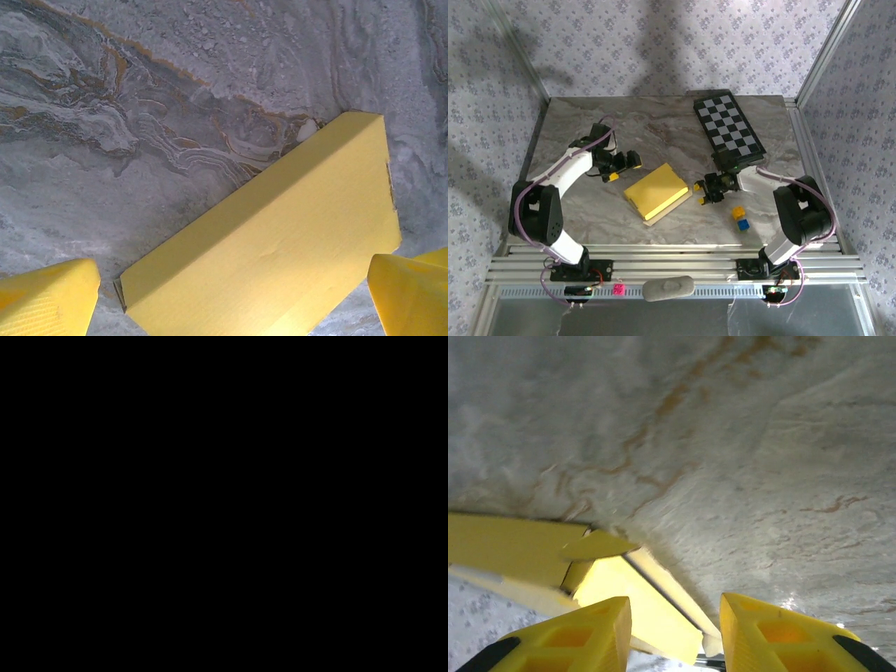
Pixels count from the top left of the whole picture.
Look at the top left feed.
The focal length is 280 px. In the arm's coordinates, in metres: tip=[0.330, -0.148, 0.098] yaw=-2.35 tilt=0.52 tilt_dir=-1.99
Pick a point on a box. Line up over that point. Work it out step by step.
Box: at (280, 238)
Spot straight below the gripper: (165, 194)
Offset right in the image ≈ 0.062 m
Offset up in the image ≈ -0.030 m
Image right, in the arm's axes = (cos(yaw), sin(yaw)) = (cos(-2.35), sin(-2.35)) = (-0.703, -0.711)
Image up, in the arm's axes = (-sin(yaw), cos(yaw)) = (0.711, -0.703)
Move = offset right * image right + offset up * image up = 0.062 * (-0.703, -0.711) + (-0.030) * (0.711, -0.703) = (-0.065, -0.023) m
Target = tip + move = (0.330, -0.148) + (-0.065, -0.023) = (0.265, -0.171) m
Distance to move = sqrt((-0.065)^2 + (-0.023)^2) = 0.069 m
Lined up before moving (within 0.02 m)? 0.069 >= 0.02, so no
